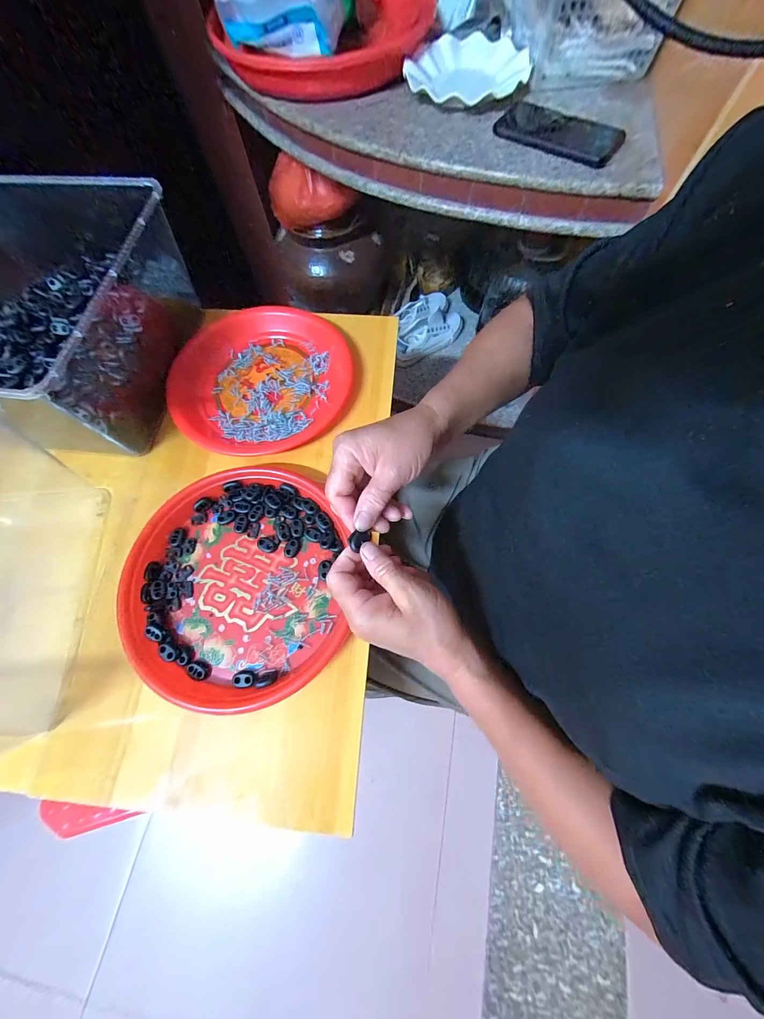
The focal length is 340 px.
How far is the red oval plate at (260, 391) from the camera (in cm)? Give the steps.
Edges: (167, 381), (355, 381)
Physical span ~ 24.5 cm
Apparent span = 355 - 167 = 188 px
Distance = focal length * physical span / apparent span = 340 * 24.5 / 188 = 44.3 cm
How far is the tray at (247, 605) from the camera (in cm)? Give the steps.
Edges: (236, 468), (236, 714)
Physical span ~ 25.5 cm
Apparent span = 714 - 468 = 246 px
Distance = focal length * physical span / apparent span = 340 * 25.5 / 246 = 35.2 cm
